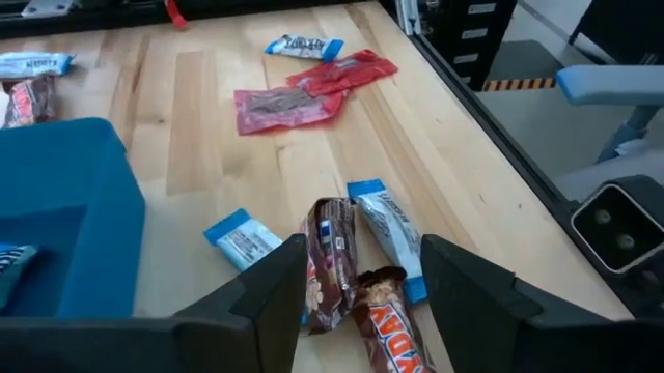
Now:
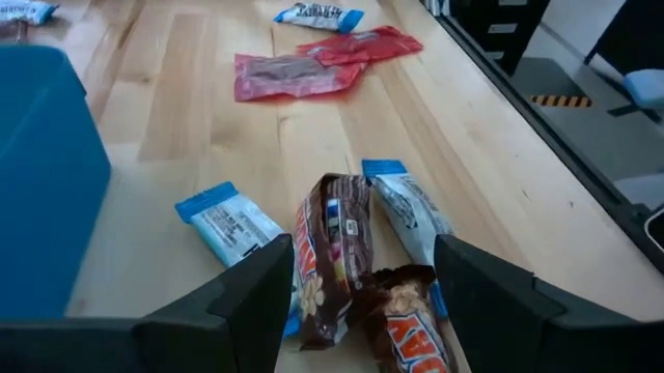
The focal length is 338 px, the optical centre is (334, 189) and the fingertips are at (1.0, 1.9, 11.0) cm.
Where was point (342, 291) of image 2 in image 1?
[335, 292]
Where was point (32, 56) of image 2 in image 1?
[85, 128]
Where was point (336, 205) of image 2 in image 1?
[328, 225]
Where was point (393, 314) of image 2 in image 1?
[374, 304]
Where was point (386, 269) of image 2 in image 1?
[369, 271]
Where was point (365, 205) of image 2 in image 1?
[351, 222]
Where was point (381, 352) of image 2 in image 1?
[366, 332]
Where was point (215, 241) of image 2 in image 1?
[237, 259]
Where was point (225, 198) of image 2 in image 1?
[241, 223]
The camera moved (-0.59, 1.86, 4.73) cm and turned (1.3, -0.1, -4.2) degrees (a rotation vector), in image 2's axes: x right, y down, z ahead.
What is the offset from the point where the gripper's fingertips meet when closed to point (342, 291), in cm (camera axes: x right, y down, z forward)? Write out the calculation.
Match in image 1: (335, 292)
Lens distortion: small
Corrected for the turn = (335, 292) rotated by (-1.3, 0.1, 4.2) degrees = (328, 300)
Shift in x = 328 - 342 = -14 px
Pixels from centre = 328 - 334 = -6 px
Depth = (focal length × move right - pixels from centre × move ahead) / shift = (338 × (-0.59) - (-6) × 4.73) / (-14) = (-199.42 - (-28.38)) / (-14) = -171.04 / (-14) = 12.2 cm
Right of the camera = (x - centre x) × depth / focal length = (342 - 334) × 12.2 / 338 = 0.3 cm
Down from the camera = (y - centre y) × depth / focal length = (291 - 189) × 12.2 / 338 = 3.7 cm
Offset = (right, down, depth) - fingertips = (0.3, 3.7, 12.2) - (1.0, 1.9, 11.0) = (-0.7, 1.8, 1.2) cm
Between the fingers? no
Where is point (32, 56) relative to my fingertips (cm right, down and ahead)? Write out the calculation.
Match in image 1: (85, 128)
Lens distortion: small
Corrected for the turn = (85, 128) rotated by (-1.3, 0.1, 4.2) degrees = (92, 118)
Shift in y = 118 - 56 = 62 px
Pixels from centre = 118 - 189 = -71 px
Depth = (focal length × move down - pixels from centre × move ahead) / shift = (338 × 1.86 - (-71) × 4.73) / 62 = (628.68 - (-335.83)) / 62 = 964.51 / 62 = 15.6 cm
Right of the camera ≈ -14.2 cm
Down from the camera ≈ -6.2 cm
Offset = (right, down, depth) - fingertips = (-14.2, -6.2, 15.6) - (1.0, 1.9, 11.0) = (-15.2, -8.1, 4.6) cm
Between the fingers? no
